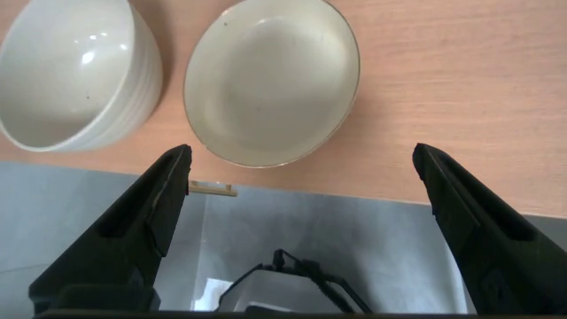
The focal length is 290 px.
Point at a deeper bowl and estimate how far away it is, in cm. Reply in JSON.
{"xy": [75, 71], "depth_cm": 29.5}
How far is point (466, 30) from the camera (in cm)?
22.7
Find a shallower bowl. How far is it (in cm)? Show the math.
Location: (273, 81)
Endpoints: (184, 84), (358, 84)
Size in the image = 358 - 184 = 174 px
Physical size ≈ 14.9 cm
Distance = focal length · physical size / size in the image = 290 · 14.9 / 174 = 24.8 cm
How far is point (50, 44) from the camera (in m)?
0.281
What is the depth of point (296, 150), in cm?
23.6
